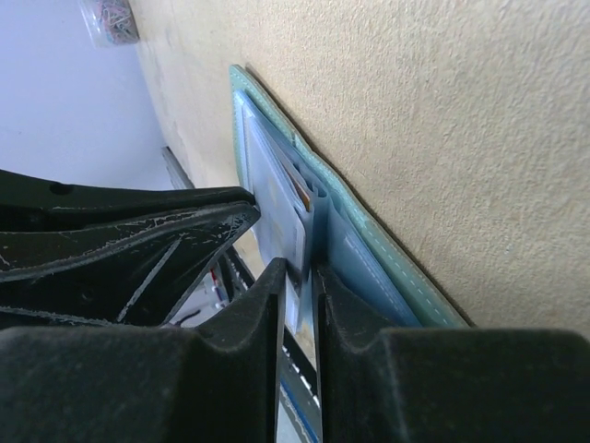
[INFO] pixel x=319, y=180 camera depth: 0.124 metres.
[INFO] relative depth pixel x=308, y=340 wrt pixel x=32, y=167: -0.382 metres.
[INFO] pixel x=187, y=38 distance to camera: 0.238 metres.
